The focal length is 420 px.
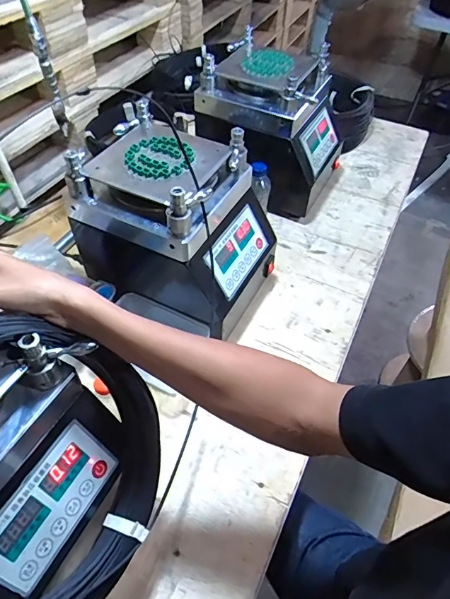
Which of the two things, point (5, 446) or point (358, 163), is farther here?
point (358, 163)

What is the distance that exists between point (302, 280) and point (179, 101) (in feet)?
2.250

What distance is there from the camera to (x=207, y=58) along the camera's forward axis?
821mm

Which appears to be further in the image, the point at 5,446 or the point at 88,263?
the point at 88,263

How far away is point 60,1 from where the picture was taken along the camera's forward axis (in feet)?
3.152

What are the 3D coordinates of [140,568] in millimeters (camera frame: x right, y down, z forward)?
(-106, 339, 534)

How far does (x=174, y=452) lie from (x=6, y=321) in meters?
0.328

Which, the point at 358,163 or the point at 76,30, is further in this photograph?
the point at 358,163

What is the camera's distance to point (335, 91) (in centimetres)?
126.0

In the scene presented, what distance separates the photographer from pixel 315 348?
762mm

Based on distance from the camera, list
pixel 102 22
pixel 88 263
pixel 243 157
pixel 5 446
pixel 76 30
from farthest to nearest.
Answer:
pixel 102 22
pixel 76 30
pixel 88 263
pixel 243 157
pixel 5 446

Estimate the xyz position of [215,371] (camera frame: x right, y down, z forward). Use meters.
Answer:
(-0.009, 0.068, 0.399)

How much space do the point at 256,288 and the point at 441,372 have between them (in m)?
0.477

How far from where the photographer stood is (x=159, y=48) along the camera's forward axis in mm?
1361

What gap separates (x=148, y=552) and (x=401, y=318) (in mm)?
1560

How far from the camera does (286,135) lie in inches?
33.31

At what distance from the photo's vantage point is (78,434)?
0.472 metres

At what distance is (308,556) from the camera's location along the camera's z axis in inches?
24.64

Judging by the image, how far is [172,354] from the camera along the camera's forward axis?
1.308 feet

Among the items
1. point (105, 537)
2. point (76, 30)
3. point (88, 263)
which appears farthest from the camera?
point (76, 30)

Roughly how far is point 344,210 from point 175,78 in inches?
25.91

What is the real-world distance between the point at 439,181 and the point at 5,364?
2.714 m

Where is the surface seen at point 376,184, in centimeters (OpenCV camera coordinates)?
(38.7, -29.5, 108.7)
